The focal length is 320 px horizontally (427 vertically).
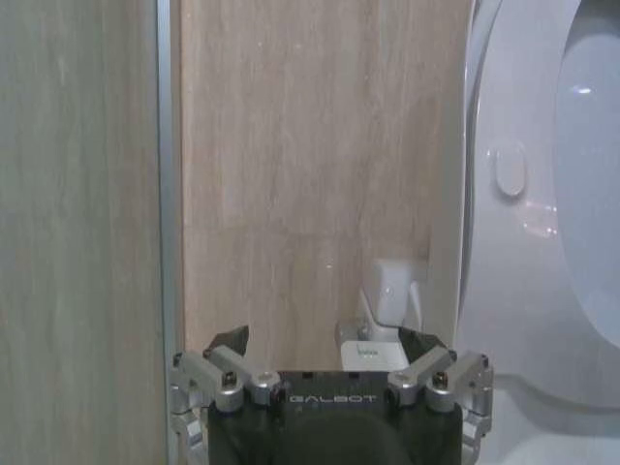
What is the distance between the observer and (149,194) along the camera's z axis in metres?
0.598

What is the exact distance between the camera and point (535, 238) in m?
0.300

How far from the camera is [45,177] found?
0.602m

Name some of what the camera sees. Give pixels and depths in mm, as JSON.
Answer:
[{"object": "raised seat", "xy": [513, 241], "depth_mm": 299}]

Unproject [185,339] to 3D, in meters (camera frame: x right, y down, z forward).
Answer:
(-0.261, 0.158, 0.654)

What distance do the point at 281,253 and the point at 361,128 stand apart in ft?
0.808

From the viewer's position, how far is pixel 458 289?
0.977 ft

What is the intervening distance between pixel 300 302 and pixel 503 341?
0.407 m

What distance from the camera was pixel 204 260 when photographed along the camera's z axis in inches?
25.12

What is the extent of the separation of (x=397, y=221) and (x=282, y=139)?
0.266 meters

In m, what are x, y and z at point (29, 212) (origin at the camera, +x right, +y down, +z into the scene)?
(-0.539, -0.036, 0.605)

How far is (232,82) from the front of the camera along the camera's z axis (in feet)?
1.969

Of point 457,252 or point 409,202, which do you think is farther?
point 409,202

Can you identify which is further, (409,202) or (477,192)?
(409,202)

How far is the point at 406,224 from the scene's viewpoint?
0.654 metres

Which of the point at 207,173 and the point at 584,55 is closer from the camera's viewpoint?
the point at 584,55

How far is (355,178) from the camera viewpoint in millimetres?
635

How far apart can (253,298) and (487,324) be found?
0.455 metres
